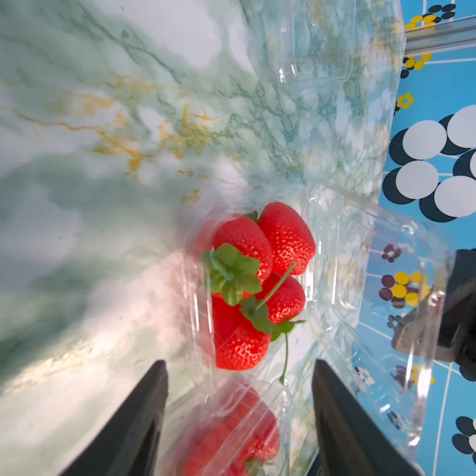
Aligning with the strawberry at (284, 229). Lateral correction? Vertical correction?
right: 0.030 m; up: 0.014 m
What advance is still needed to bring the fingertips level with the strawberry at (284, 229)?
0.079 m
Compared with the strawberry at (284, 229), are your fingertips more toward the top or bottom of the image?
bottom
